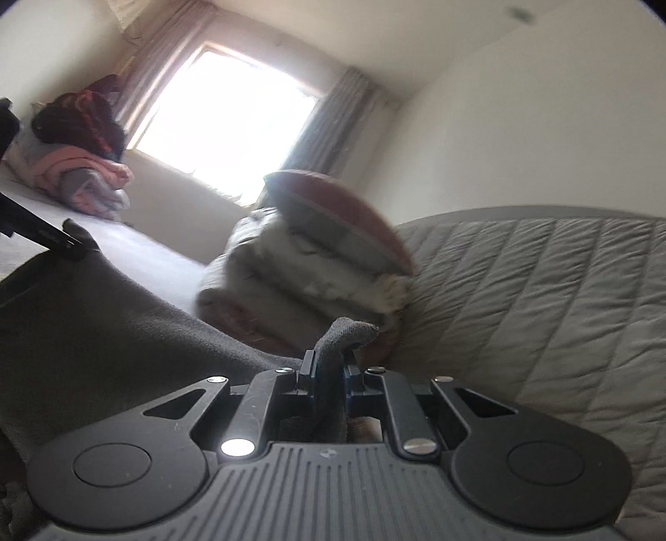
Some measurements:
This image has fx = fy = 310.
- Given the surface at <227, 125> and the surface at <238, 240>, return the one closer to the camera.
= surface at <238, 240>
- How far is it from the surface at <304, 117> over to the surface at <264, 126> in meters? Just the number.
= 0.41
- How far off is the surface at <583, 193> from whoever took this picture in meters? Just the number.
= 0.59
